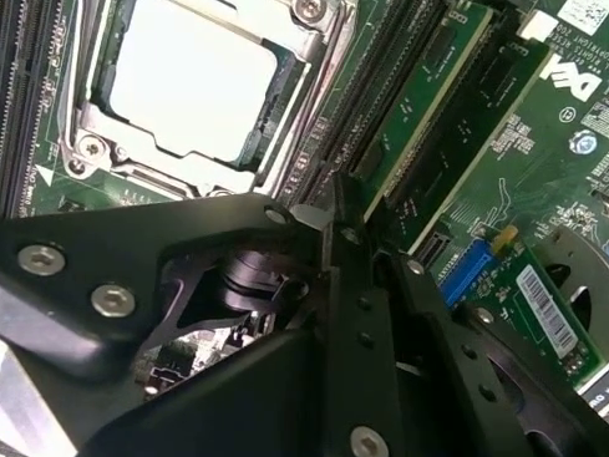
The spot at pixel (213,87) is at a depth of 149 mm.
Measured from the camera, the farther of the spot at pixel (161,47) and the spot at pixel (155,182) is the spot at pixel (155,182).
Going straight from the spot at pixel (161,47) to the spot at pixel (168,162) covers 37 mm.
Seen from the camera, of the spot at pixel (168,162) and the spot at pixel (71,339) the further one is the spot at pixel (168,162).
Looking through the camera, the spot at pixel (74,214) is about 83 mm away.
